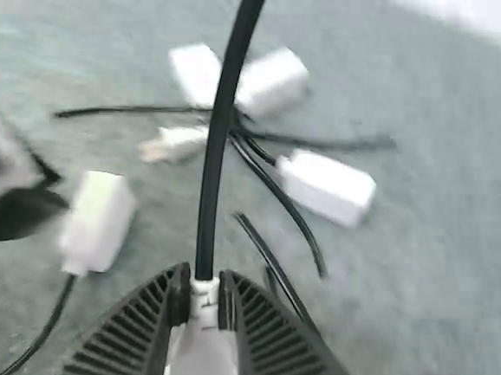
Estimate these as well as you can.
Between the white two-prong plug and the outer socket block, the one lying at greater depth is the outer socket block.
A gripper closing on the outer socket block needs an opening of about 3.7 centimeters.
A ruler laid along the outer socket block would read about 6.3 centimeters.
